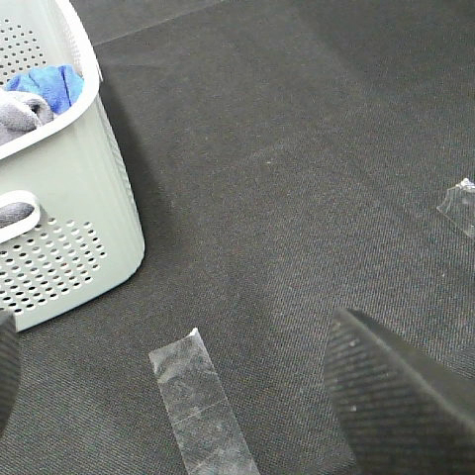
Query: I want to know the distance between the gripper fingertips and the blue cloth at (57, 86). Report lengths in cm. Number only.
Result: 44
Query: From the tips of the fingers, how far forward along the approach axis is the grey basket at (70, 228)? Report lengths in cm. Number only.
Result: 23
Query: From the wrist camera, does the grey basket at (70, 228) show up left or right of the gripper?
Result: left
